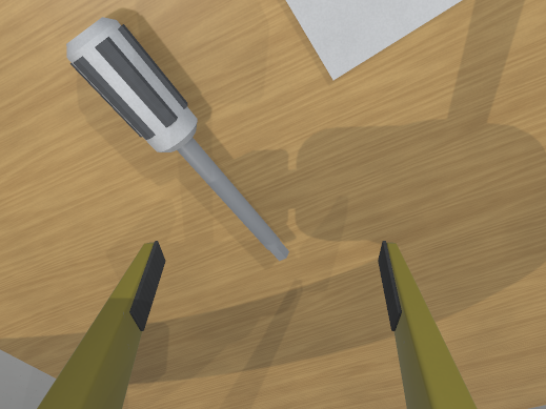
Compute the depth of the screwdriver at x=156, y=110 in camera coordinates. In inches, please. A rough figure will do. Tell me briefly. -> The depth is 5in.
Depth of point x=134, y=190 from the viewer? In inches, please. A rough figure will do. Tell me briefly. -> I'd estimate 7in.
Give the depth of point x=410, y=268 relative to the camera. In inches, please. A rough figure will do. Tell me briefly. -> Roughly 9in.
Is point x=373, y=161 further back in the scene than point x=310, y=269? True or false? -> false
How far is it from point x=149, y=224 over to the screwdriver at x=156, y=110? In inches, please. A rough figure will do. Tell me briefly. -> About 3in, straight-line.
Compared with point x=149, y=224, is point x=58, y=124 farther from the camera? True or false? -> false
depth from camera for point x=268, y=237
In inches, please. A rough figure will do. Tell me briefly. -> The depth is 7in.
